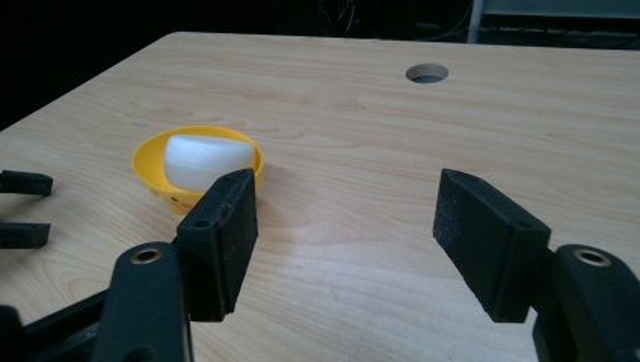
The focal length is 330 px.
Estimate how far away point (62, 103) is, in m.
0.516
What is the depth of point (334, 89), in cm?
40.6
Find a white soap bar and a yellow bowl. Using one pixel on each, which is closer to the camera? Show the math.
White soap bar: at (203, 157), depth ≈ 22.1 cm
Yellow bowl: at (147, 160), depth ≈ 28.4 cm
Depths: 22.1 < 28.4
Closer to the camera: white soap bar
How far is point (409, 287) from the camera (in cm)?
21.4
